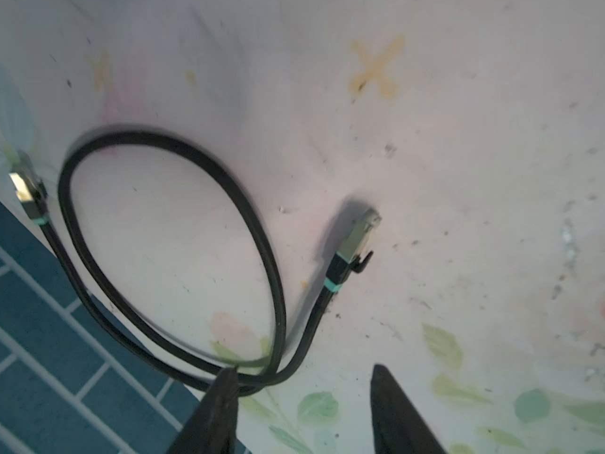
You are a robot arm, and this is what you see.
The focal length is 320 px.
Are you pointing at the plug seen at (358, 231) closely enough that the miss is under 0.01 m? Return a boolean.
false

What's the approach-axis offset to the plug seen at (358, 231) from the fingertips?
0.059 m

